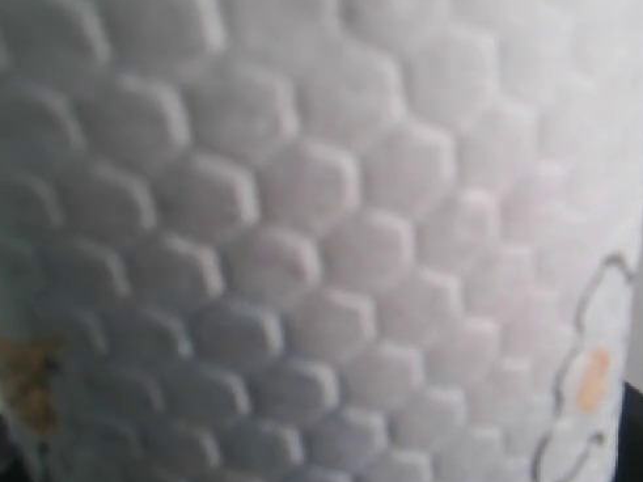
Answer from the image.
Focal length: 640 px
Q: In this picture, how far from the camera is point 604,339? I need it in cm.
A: Maybe 6.5 centimeters.
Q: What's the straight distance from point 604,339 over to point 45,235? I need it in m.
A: approx 0.053 meters
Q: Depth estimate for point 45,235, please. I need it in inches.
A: Around 2.1 inches.
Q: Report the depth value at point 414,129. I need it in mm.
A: That's 49 millimeters.
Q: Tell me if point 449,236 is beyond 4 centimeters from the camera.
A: Yes.
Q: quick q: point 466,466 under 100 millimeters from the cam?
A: Yes.
